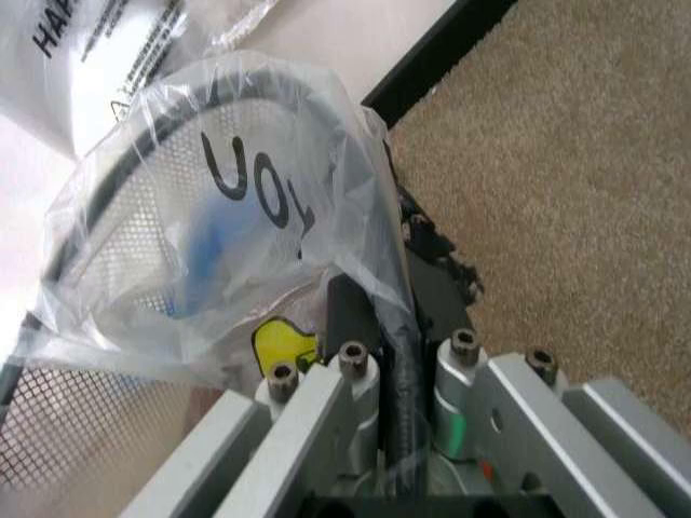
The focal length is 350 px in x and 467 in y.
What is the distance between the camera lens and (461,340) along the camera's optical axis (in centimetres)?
9.4

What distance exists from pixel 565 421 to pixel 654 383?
256 millimetres

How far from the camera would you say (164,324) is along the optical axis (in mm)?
188

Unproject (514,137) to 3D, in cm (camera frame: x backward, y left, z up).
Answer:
(-35.0, -17.3, 9.4)

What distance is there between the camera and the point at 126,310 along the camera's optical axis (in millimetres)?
187

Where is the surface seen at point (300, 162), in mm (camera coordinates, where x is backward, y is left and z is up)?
(-127, 15, 27)

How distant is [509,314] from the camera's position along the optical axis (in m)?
0.314

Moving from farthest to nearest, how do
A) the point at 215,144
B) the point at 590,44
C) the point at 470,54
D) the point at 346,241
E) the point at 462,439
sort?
the point at 470,54
the point at 590,44
the point at 215,144
the point at 346,241
the point at 462,439

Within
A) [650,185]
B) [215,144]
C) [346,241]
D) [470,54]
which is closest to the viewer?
[346,241]

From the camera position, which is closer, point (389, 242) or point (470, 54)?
point (389, 242)

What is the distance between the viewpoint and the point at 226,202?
0.152 m

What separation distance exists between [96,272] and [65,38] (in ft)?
0.681

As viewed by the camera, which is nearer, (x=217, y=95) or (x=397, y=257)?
(x=397, y=257)

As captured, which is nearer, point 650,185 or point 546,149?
point 650,185

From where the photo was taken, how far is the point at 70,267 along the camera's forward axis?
0.177 metres

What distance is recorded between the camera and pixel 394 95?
41.9 centimetres

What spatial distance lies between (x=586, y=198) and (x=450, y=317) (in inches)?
10.67

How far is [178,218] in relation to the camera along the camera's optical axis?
0.534ft

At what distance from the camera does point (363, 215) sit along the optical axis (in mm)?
110

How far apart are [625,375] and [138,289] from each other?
0.329 metres

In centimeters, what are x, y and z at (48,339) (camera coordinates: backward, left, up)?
(-18.2, 15.4, -3.0)

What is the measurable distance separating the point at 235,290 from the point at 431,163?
0.295m
